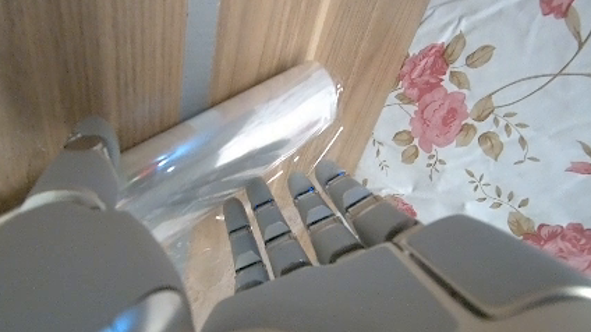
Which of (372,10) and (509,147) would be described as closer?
(372,10)

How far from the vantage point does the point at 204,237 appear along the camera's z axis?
0.232 meters

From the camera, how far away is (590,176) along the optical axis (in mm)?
300

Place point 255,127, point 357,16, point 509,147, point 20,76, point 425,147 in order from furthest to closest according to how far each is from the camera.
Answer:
point 425,147
point 509,147
point 357,16
point 255,127
point 20,76

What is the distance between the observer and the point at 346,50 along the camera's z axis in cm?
27.0

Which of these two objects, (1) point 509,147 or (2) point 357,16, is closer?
(2) point 357,16

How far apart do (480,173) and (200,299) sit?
30.3 centimetres

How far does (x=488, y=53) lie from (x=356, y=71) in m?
0.127

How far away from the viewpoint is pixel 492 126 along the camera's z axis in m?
0.332

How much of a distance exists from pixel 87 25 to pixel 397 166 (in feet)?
1.148

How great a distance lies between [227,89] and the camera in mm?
186

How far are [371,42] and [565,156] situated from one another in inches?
7.52

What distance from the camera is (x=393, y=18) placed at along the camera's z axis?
30.6 centimetres

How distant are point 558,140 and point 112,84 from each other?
35.3 cm

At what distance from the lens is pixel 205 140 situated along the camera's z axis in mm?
149

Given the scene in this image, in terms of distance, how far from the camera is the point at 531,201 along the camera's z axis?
0.326 m

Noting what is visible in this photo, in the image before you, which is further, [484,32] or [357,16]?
[484,32]

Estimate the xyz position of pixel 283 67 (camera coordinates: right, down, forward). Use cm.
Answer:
(-1.0, -6.0, 21.6)

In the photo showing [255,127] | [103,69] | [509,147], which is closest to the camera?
[103,69]

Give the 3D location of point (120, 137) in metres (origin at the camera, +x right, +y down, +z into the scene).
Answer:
(-0.086, -0.013, 0.142)

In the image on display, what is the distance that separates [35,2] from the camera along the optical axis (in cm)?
10.0

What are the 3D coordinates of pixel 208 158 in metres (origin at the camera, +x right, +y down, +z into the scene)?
(-0.043, -0.003, 0.147)

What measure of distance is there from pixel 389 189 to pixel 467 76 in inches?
5.42
